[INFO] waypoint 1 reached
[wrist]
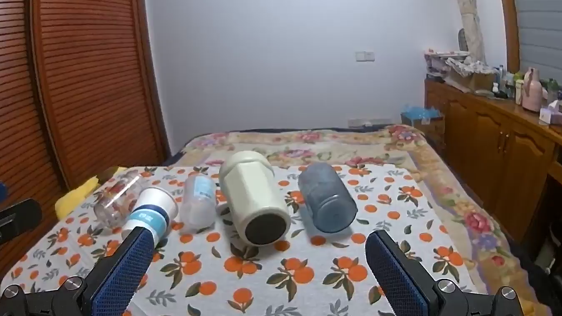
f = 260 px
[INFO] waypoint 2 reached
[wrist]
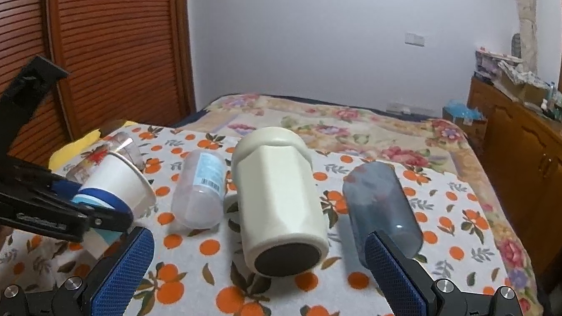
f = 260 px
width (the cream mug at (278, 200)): 7.1 cm
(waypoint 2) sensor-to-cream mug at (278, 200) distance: 20.0 cm
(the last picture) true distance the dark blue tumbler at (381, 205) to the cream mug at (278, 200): 9.7 cm
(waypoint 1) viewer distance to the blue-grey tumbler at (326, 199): 32.5 cm
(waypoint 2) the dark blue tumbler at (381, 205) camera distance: 21.4 cm
